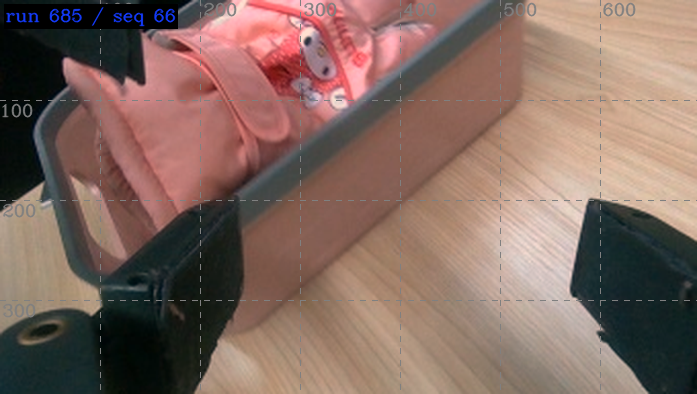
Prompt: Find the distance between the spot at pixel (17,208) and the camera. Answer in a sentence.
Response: The spot at pixel (17,208) is at a depth of 0.389 metres.

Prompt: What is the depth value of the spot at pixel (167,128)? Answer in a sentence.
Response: The scene depth at the spot at pixel (167,128) is 0.188 metres.

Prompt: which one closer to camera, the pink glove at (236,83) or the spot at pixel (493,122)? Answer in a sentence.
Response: In this photo, of the pink glove at (236,83) and the spot at pixel (493,122), the one closer to the camera is the pink glove at (236,83).

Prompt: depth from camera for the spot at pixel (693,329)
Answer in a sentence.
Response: From the lens, the spot at pixel (693,329) is about 0.062 metres away.

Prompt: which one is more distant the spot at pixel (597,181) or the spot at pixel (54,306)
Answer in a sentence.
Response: Between the spot at pixel (597,181) and the spot at pixel (54,306), the object deeper in the scene is the spot at pixel (54,306).

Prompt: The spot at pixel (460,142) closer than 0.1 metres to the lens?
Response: no

